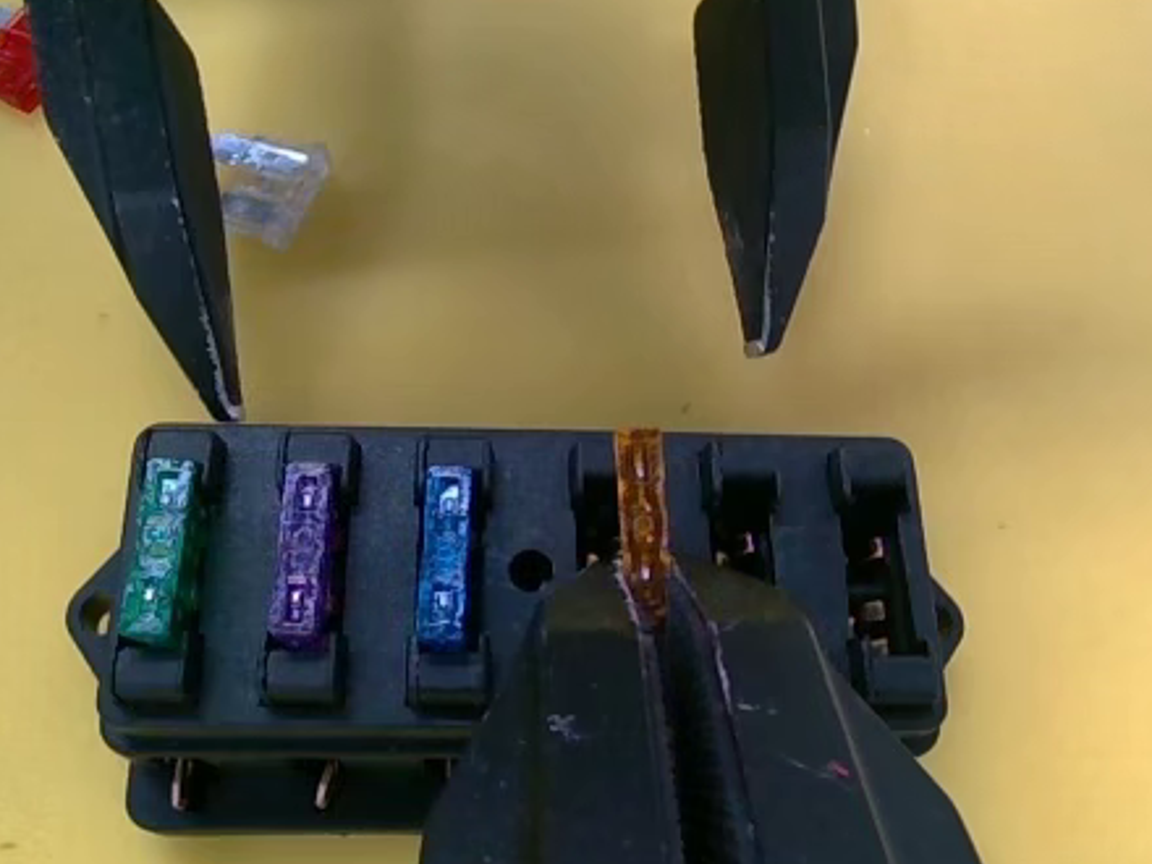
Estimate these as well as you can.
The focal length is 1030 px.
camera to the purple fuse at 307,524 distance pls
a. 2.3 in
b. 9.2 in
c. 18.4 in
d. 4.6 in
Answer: d
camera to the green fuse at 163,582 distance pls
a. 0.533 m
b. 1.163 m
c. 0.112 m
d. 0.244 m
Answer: c
